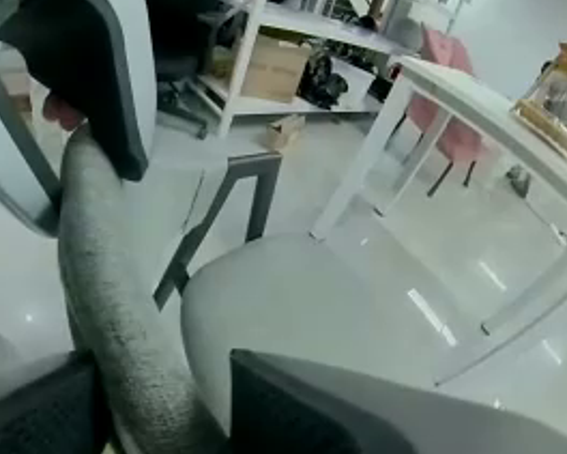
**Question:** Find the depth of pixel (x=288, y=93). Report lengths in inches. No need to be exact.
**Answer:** 72 in.

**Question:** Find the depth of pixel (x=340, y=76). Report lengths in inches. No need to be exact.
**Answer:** 79 in.

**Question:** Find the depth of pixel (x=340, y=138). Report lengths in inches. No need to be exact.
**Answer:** 89 in.

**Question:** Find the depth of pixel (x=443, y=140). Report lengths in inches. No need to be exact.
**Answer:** 79 in.

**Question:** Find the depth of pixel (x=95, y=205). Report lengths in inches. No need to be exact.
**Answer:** 4 in.

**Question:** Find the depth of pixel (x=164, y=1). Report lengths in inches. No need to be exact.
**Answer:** 50 in.

